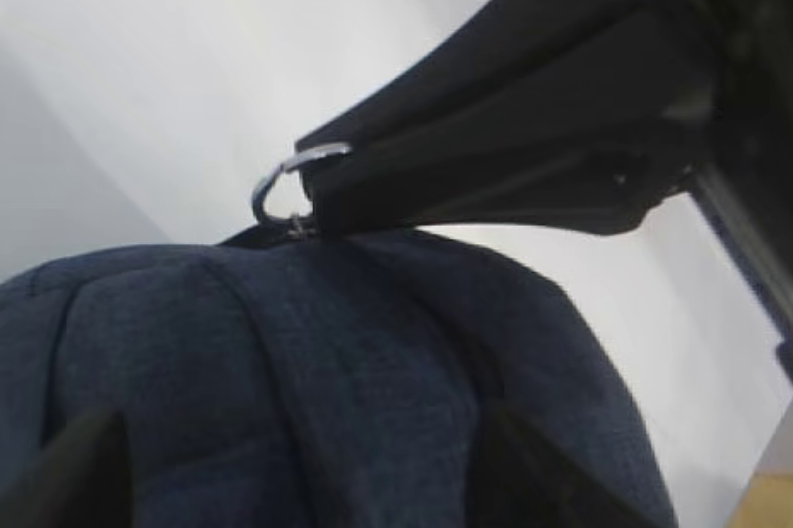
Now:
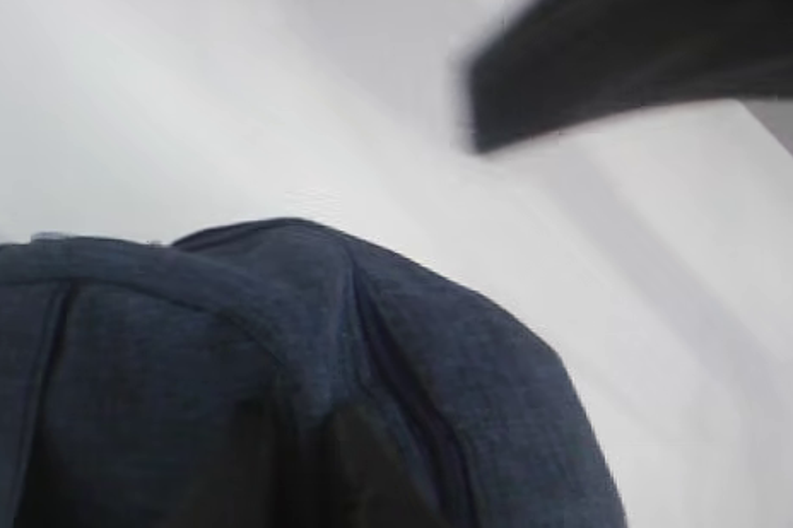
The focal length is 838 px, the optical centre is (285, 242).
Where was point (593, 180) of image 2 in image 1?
hidden
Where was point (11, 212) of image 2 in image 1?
out of view
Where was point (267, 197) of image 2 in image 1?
[338, 23]
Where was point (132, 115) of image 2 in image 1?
out of view
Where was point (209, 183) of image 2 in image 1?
out of view
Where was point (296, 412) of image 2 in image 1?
on the gripper
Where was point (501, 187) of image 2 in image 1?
hidden
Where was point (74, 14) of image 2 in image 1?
out of view
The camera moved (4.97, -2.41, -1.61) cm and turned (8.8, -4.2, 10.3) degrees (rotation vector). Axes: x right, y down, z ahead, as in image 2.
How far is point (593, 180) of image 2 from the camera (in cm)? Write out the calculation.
In image 1: hidden, so can't triangulate
Depth ≈ 52.2 cm
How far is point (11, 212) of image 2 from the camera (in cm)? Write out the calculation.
In image 1: out of view, so can't triangulate
Depth ≈ 36.4 cm
